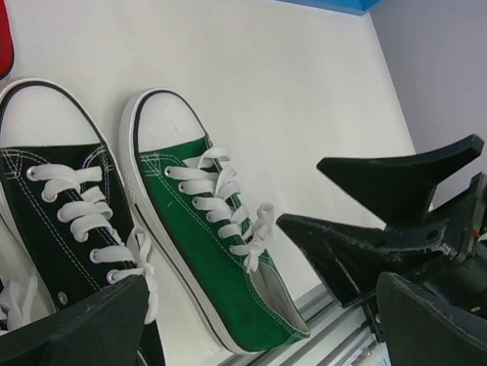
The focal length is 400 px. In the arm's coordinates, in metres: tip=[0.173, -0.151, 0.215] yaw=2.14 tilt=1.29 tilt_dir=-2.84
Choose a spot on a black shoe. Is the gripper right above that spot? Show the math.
Black shoe: at (78, 232)
Going straight down, the gripper lands at: (75, 322)
Offset right in the image: about -0.027 m
Offset up in the image: about 0.049 m
Image right, in the arm's axes = (cos(yaw), sin(yaw)) = (cos(2.14), sin(2.14)) = (-0.539, 0.842)
Image up, in the arm's axes = (-sin(yaw), cos(yaw)) = (-0.842, -0.539)
Move = offset right * image right + offset up * image up = -0.027 * (-0.539, 0.842) + 0.049 * (-0.842, -0.539) = (-0.027, -0.049) m
Target = tip + move = (0.173, -0.151) + (-0.027, -0.049) = (0.146, -0.200) m
Distance to move = sqrt((-0.027)^2 + (-0.049)^2) = 0.056 m
Lined up (within 0.02 m)? 0.056 >= 0.02, so no
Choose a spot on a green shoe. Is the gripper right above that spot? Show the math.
Green shoe: at (217, 242)
Going straight down, the gripper lands at: (75, 322)
Offset right in the image: about 0.092 m
Offset up in the image: about 0.070 m
Image right, in the arm's axes = (cos(yaw), sin(yaw)) = (cos(2.14), sin(2.14)) = (-0.539, 0.842)
Image up, in the arm's axes = (-sin(yaw), cos(yaw)) = (-0.842, -0.539)
Move = offset right * image right + offset up * image up = 0.092 * (-0.539, 0.842) + 0.070 * (-0.842, -0.539) = (-0.109, 0.040) m
Target = tip + move = (0.173, -0.151) + (-0.109, 0.040) = (0.064, -0.111) m
Distance to move = sqrt((-0.109)^2 + 0.040^2) = 0.116 m
Lined up (within 0.02 m)? 0.116 >= 0.02, so no
